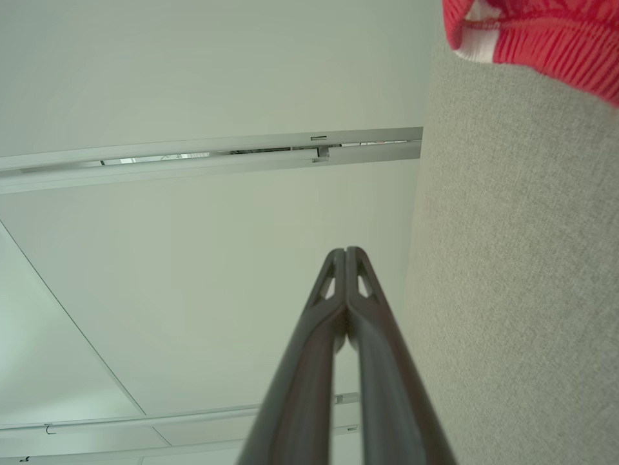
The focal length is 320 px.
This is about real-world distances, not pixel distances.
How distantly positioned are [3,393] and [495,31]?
1696 mm

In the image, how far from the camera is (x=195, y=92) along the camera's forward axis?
64.6 cm

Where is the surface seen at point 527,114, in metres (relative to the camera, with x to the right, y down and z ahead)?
(0.130, -0.071, 0.179)

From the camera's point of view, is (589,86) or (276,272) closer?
(589,86)

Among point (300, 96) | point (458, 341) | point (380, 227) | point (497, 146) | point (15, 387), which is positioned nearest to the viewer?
point (497, 146)

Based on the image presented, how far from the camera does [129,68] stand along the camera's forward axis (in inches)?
24.54

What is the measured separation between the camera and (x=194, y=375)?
3.758 feet

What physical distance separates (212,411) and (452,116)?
1385 mm

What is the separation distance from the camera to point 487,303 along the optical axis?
0.23m

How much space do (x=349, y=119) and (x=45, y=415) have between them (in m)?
1.56

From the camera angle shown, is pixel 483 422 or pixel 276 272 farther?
pixel 276 272

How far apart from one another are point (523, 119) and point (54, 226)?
98.2cm

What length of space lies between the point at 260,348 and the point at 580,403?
3.310 feet

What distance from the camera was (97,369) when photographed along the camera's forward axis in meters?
1.10

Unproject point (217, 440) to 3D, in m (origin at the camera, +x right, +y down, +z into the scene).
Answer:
(-0.393, 0.889, 1.381)

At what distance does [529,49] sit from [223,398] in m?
1.38

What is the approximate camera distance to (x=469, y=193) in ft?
0.83

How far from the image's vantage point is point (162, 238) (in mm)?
830

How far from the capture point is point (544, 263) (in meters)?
0.17

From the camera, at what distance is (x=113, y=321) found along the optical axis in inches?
39.05

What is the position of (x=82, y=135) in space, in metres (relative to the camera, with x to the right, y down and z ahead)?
(-0.479, -0.204, 0.695)

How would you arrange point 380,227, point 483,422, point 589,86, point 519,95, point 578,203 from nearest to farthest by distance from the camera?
point 589,86, point 578,203, point 519,95, point 483,422, point 380,227

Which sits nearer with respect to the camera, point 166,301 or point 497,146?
point 497,146
